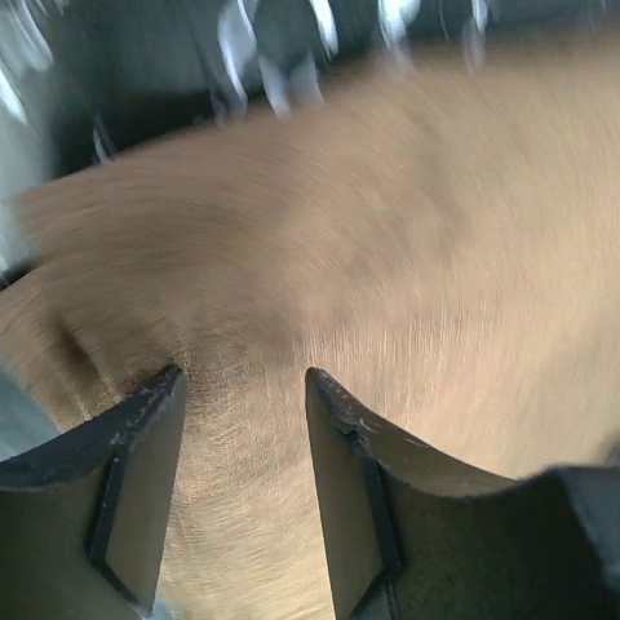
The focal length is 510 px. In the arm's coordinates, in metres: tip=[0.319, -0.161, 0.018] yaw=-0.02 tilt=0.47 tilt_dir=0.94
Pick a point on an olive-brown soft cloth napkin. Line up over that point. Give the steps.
Olive-brown soft cloth napkin: pixel (438, 238)
Going straight down, the gripper lands at: (241, 374)
Offset right in the picture ≈ 0.061 m
Offset up in the picture ≈ 0.037 m
Picture right, in the arm's axes = (cos(yaw), sin(yaw)) = (cos(-0.02), sin(-0.02)) = (1.000, -0.020)
Picture up, in the arm's axes = (-sin(yaw), cos(yaw)) = (0.020, 1.000)
Move = offset right * picture right + offset up * picture up = 0.061 * (1.000, -0.020) + 0.037 * (0.020, 1.000) = (0.062, 0.036) m
Goal = tip + move = (0.319, -0.161) + (0.062, 0.036) = (0.381, -0.125) m
Distance to move = sqrt(0.062^2 + 0.036^2) = 0.072 m
Lined up before the move (within 0.02 m)? 0.072 >= 0.02, so no
